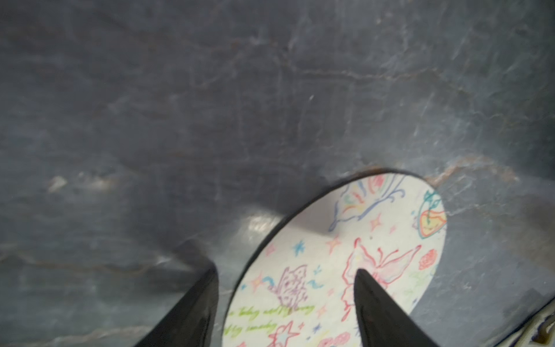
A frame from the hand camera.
Question: Now determine: the surface at (374, 148) or the surface at (92, 203), which is farther from the camera? Reply in plain English.
Answer: The surface at (374, 148) is more distant.

Question: What's the distance from my viewpoint to the surface at (197, 233) in millimetres? Reply in plain English.
Answer: The camera is 88 mm from the surface at (197, 233).

Question: Check if the surface at (341, 179) is closer to camera than the surface at (348, 301). (yes/no)
Answer: Yes

Question: distance from camera to the surface at (283, 180) in millimetres? Reply in plain English.
Answer: Approximately 92 mm.

Question: What is the depth value of the surface at (352, 305) in millimetres? Reply in plain English.
Answer: 145 mm or so.

Question: How long would a straight line from the surface at (92, 203) to the surface at (348, 301) be in millimetres? Reply in plain English.
Answer: I get 157 mm.

Question: If I drew a straight line from the surface at (374, 148) to the surface at (197, 233), how long would it be in millimetres? Reply in plain English.
Answer: Looks like 95 mm.

